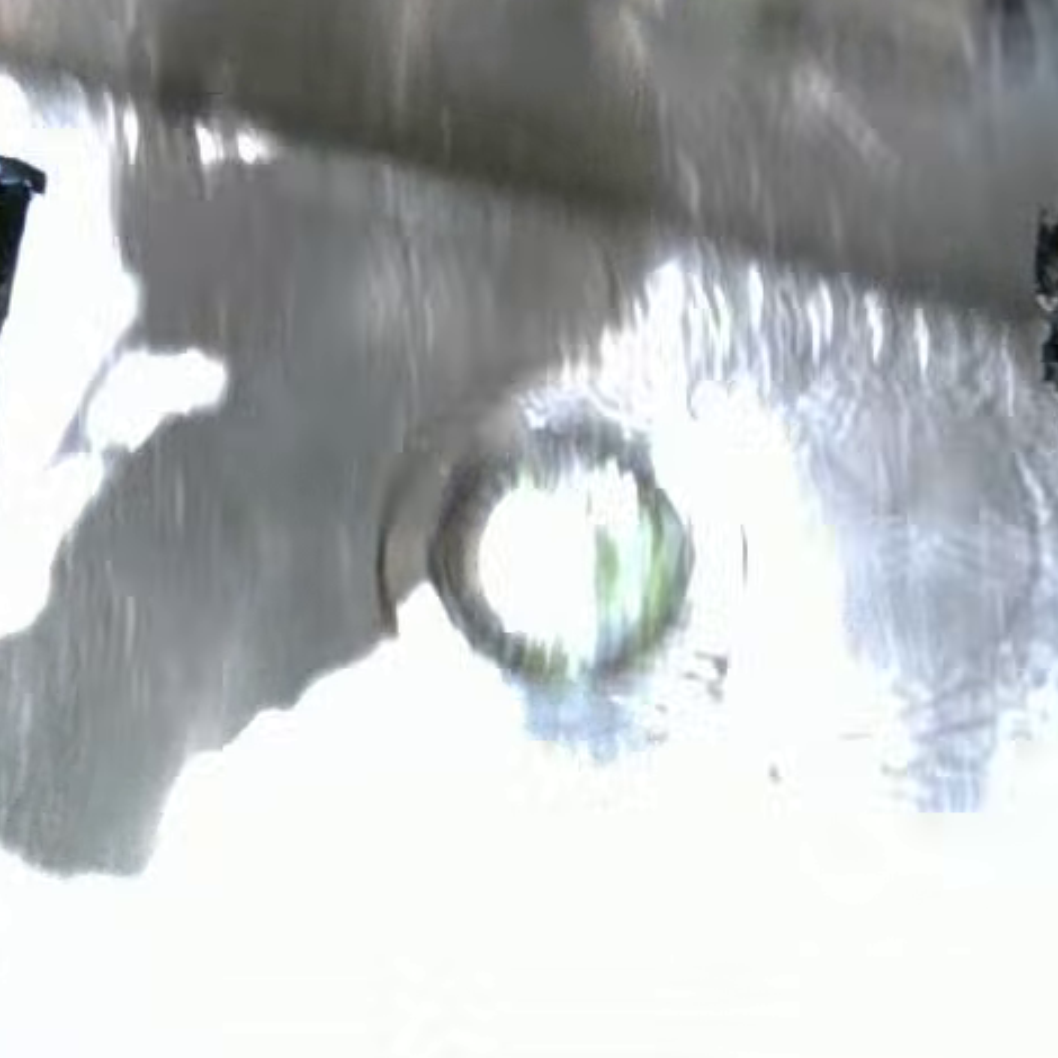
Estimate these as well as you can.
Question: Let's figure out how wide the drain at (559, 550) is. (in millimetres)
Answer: It's about 82 mm across.

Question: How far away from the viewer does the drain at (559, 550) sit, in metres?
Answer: It's 0.479 m away.

